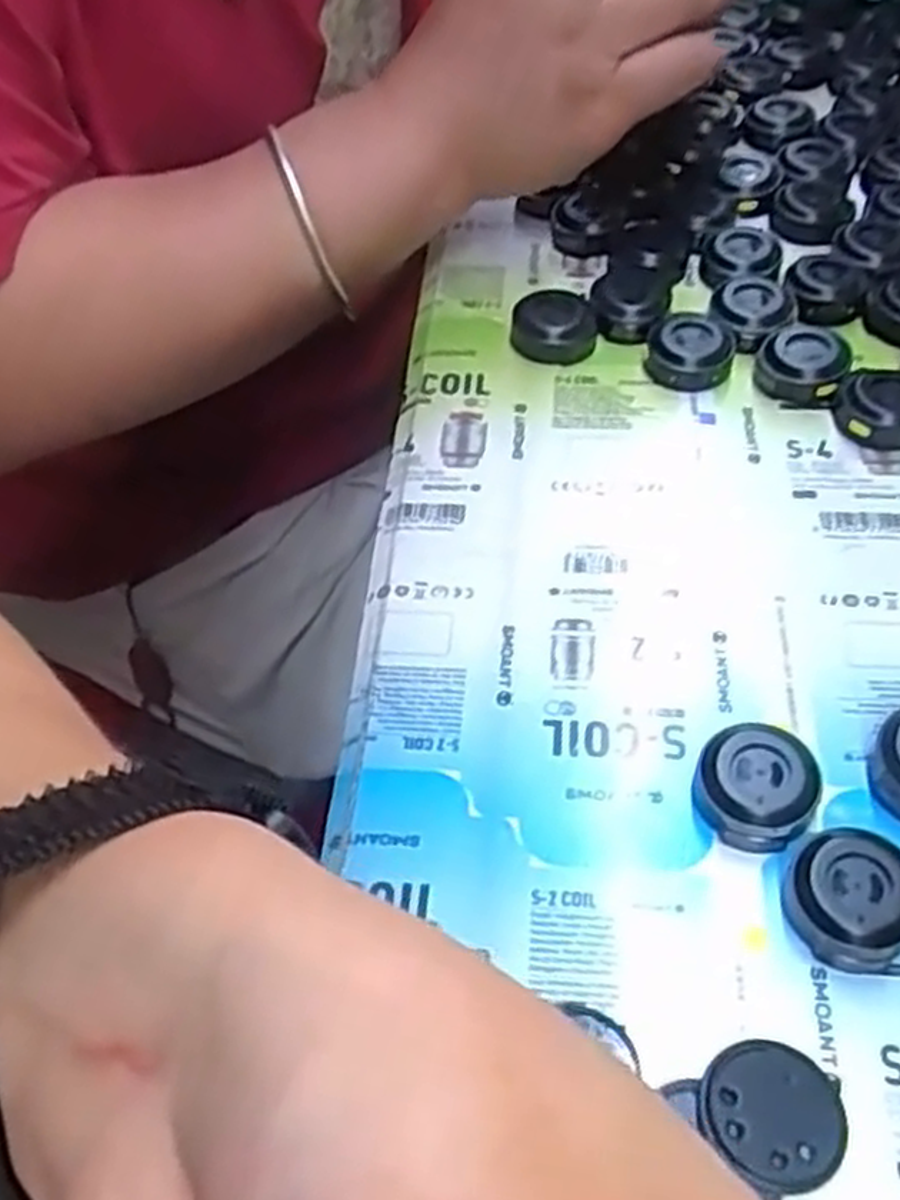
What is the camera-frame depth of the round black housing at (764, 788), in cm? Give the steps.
Edges: (692, 788), (822, 788)
True size across the view ≈ 3.2 cm
Size in the image = 822 − 692 = 130 px
Focal length ≈ 1090 px
Distance from the camera = focal length × true size ÷ size in the image = 1090 × 3.2 ÷ 130 = 26.8 cm
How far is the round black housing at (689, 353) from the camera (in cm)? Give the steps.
Edges: (647, 353), (735, 353)
True size across the view ≈ 3.1 cm
Size in the image = 735 − 647 = 88 px
Distance from the camera = focal length × true size ÷ size in the image = 1090 × 3.1 ÷ 88 = 38.4 cm
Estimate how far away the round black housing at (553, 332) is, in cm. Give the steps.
Edges: (510, 328), (597, 328)
True size across the view ≈ 3.1 cm
Size in the image = 597 − 510 = 87 px
Distance from the camera = focal length × true size ÷ size in the image = 1090 × 3.1 ÷ 87 = 38.8 cm
